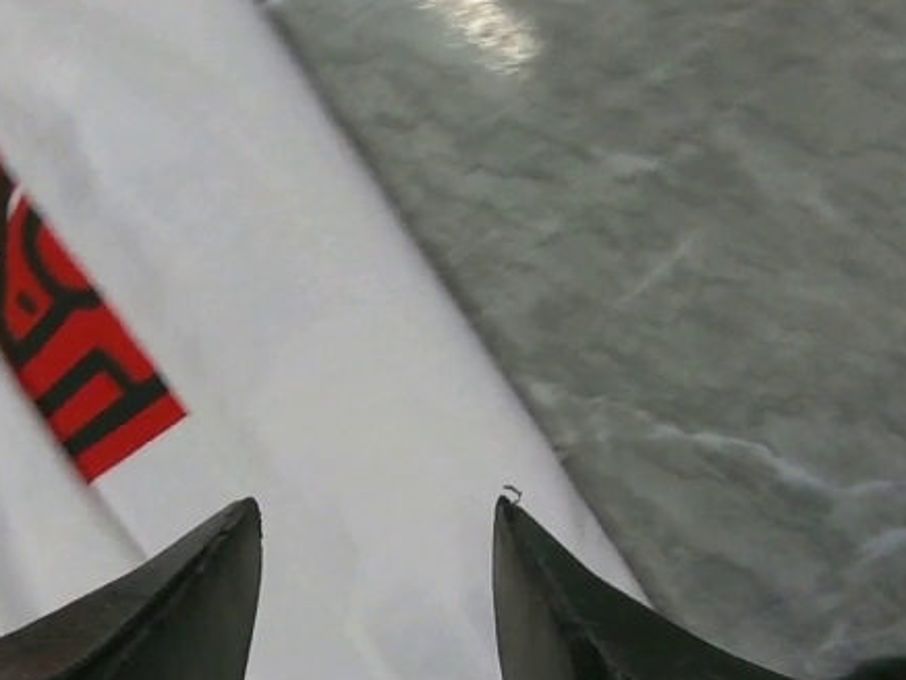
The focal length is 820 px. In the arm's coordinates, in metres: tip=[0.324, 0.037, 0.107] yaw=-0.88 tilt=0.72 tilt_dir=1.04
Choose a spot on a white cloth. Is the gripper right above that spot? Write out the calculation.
White cloth: at (133, 88)
Where the gripper would land: (482, 418)
Offset right in the image ≈ -0.109 m
Offset up in the image ≈ 0.098 m
Image right, in the arm's axes = (cos(yaw), sin(yaw)) = (cos(-0.88), sin(-0.88)) = (0.637, -0.771)
Image up, in the arm's axes = (-sin(yaw), cos(yaw)) = (0.771, 0.637)
Move = offset right × image right + offset up × image up = -0.109 × (0.637, -0.771) + 0.098 × (0.771, 0.637) = (0.006, 0.146) m
New position = tip + move = (0.324, 0.037) + (0.006, 0.146) = (0.330, 0.183) m
Length of the move = √(0.006² + 0.146²) = 0.146 m
Lined up (within 0.02 m)? 0.146 ≥ 0.02, so no
